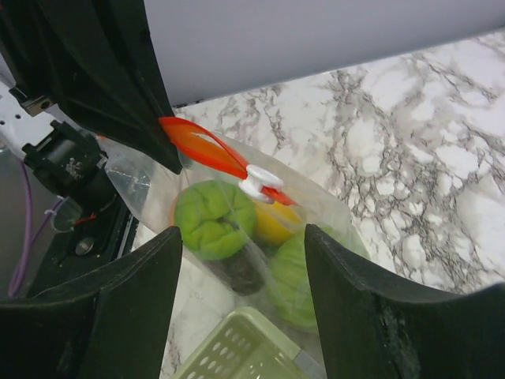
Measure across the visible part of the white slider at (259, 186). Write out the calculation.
Real size ≈ 1.4 cm
Endpoints: (254, 198), (267, 171)
Size in pixels = √((267 − 254)² + (198 − 171)²) = 30 px
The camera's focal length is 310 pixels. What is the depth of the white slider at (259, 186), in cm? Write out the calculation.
Depth = focal length × real size / size in pixels = 310 × 1.4 / 30 = 14.5 cm
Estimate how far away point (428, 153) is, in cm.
40.8
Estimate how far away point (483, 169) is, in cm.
37.2
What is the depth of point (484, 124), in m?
0.413
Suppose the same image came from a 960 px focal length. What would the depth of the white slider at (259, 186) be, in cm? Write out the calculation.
Depth = focal length × real size / size in pixels = 960 × 1.4 / 30 = 44.8 cm
